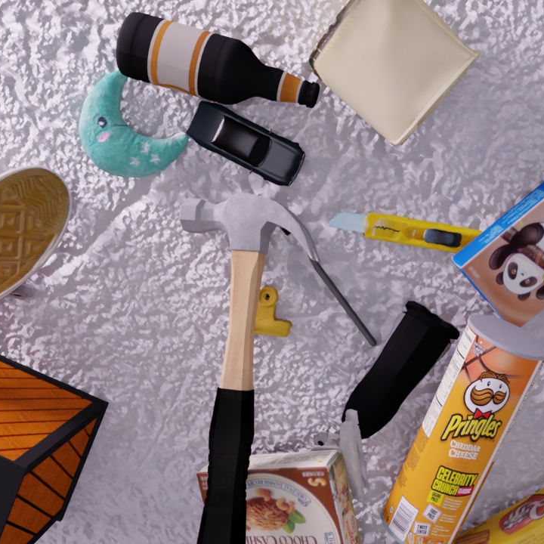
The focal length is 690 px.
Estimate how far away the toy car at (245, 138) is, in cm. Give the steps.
Edge pixels: (193, 116), (299, 170)
Real size across the line of sight ≈ 11.2 cm
Size in pixels = √((299 − 193)² + (170 − 116)²) = 119 px
Depth = focal length × real size ÷ size in pixels = 690 × 11.2 ÷ 119 = 64.9 cm
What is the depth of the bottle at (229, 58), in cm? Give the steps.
Edge pixels: (116, 41), (318, 97)
Real size across the line of sight ≈ 19.1 cm
Size in pixels = √((318 − 116)² + (97 − 41)²) = 210 px
Depth = focal length × real size ÷ size in pixels = 690 × 19.1 ÷ 210 = 62.8 cm
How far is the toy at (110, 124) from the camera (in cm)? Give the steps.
Edge pixels: (89, 91), (167, 166)
Real size across the line of sight ≈ 10.3 cm
Size in pixels = √((167 − 89)² + (166 − 91)²) = 108 px
Depth = focal length × real size ÷ size in pixels = 690 × 10.3 ÷ 108 = 65.8 cm
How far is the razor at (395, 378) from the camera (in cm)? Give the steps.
Edge pixels: (452, 325), (360, 436)
Real size across the line of sight ≈ 13.8 cm
Size in pixels = √((452 − 360)² + (436 − 325)²) = 144 px
Depth = focal length × real size ÷ size in pixels = 690 × 13.8 ÷ 144 = 66.1 cm
